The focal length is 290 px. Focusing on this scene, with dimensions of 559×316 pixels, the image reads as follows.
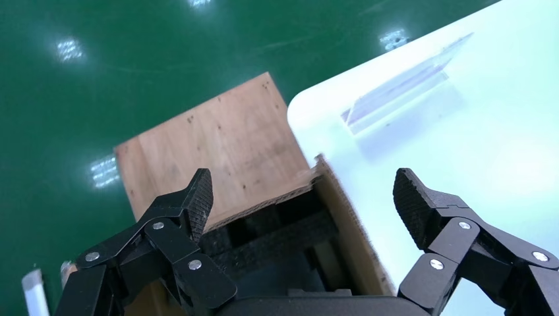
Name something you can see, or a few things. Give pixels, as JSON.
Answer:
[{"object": "brown wooden board", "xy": [217, 148]}]

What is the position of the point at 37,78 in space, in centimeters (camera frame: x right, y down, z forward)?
(-40.1, -13.8, 46.9)

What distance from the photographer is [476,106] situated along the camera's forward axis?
409mm

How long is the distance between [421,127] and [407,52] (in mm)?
111

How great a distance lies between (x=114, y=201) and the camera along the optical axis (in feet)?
1.456

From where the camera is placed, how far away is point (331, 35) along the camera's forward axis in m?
0.438

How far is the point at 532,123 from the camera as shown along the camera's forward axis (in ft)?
1.315

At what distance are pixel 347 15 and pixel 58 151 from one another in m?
0.505

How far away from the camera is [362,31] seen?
0.438 meters

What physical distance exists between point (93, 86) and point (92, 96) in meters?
0.016

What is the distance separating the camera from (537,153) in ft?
1.303

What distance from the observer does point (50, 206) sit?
1.480ft

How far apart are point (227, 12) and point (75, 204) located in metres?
0.387

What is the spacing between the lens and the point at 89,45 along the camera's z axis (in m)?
0.467

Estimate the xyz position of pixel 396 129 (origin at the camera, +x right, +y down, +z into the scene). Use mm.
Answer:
(168, -46, 413)
